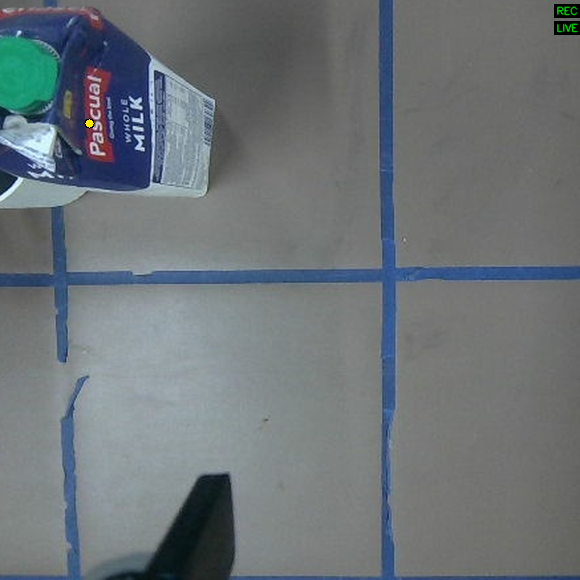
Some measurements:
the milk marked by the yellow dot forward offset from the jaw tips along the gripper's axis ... 5.2 inches
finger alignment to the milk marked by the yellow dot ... 5.6 inches left and 4.4 inches up
